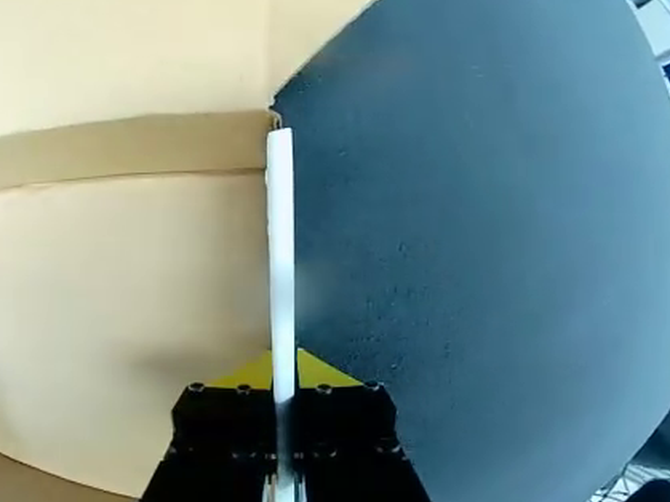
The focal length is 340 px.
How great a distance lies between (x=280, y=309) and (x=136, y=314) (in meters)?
0.061

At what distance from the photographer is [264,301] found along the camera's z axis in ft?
0.354

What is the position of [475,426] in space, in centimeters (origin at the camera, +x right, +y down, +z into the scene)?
(6.7, 8.0, 13.1)

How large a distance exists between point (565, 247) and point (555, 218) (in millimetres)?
16

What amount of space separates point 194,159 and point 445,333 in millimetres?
112

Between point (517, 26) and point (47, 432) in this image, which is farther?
point (517, 26)

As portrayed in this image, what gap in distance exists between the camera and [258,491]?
2.06 inches

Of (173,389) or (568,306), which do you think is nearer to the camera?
(173,389)

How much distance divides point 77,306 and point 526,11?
0.930 ft

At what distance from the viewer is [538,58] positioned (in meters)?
0.146

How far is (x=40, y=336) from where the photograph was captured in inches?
3.64

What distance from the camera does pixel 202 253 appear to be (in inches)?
4.12

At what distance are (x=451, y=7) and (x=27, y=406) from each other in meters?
0.283

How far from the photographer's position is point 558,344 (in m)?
0.142

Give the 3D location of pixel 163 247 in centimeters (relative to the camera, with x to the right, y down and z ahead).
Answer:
(-5.7, -0.1, 10.2)

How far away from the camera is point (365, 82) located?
12.2 cm

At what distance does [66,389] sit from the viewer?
0.095 metres

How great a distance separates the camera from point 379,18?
125 mm

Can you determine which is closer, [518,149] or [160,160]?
[160,160]

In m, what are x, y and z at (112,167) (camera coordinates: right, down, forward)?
(-0.074, -0.028, 0.093)

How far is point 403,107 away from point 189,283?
105mm
